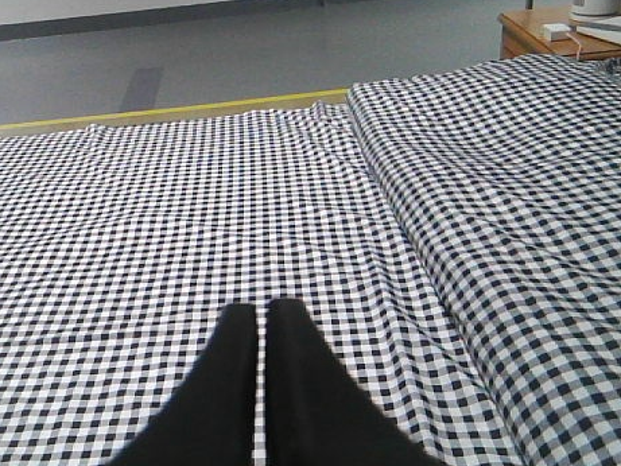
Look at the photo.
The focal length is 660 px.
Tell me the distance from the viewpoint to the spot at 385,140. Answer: Maybe 1.164 m.
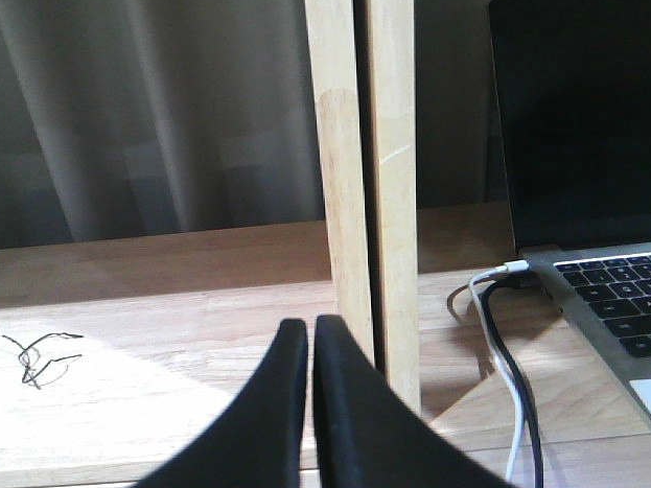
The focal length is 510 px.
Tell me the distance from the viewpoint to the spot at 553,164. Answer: Maybe 0.448 m.
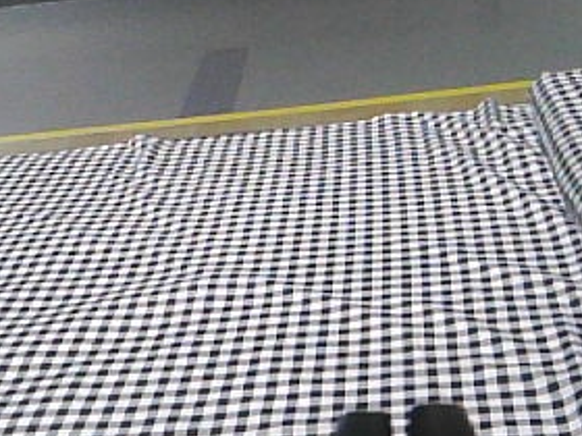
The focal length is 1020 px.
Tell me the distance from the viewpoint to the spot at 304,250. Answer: Maybe 1.157 m.
